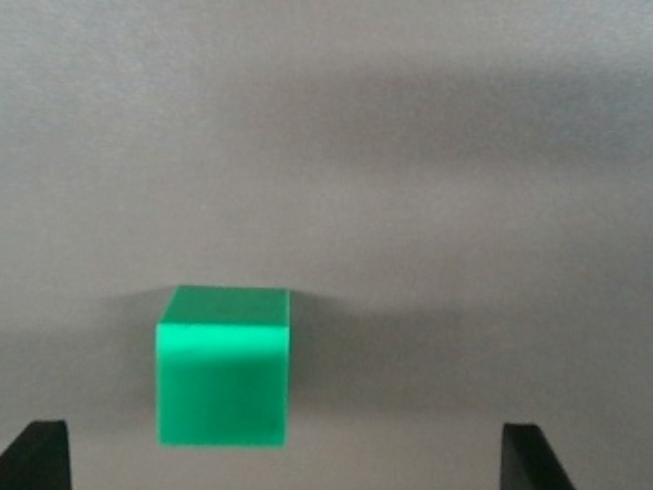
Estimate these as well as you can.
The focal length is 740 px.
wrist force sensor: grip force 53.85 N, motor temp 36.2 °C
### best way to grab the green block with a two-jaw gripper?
pinch two opposite side faces

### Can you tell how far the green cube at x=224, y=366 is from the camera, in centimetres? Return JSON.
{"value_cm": 19.0}

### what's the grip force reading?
53.85 N

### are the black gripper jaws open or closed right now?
The jaws are open, with a wide gap between them.

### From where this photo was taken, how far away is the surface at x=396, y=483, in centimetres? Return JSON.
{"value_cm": 24.7}

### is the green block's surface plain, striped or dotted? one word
plain

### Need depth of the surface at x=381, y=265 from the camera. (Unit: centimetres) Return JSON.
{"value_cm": 22.9}

